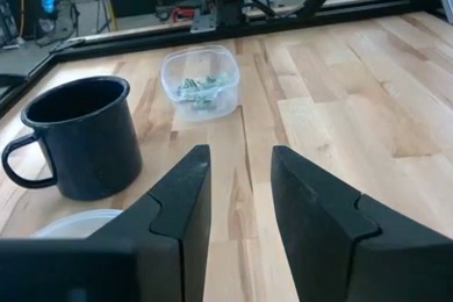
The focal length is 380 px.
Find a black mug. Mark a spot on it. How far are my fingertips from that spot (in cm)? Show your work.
Where the fingertips would meet: at (242, 162), depth ≈ 11.0 cm
Black mug: at (94, 170), depth ≈ 28.5 cm
Forward = object depth − fingertip depth = 28.5 − 11.0 = 17.5 cm
Right of the fingertips ≈ -9.6 cm
Down from the fingertips ≈ 3.7 cm
Total distance = √(forward² + right² + down²) = √(17.5² + (-9.6)² + 3.7²) = 20.3 cm
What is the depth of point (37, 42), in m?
3.038
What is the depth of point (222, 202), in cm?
27.9
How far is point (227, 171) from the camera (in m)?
0.306
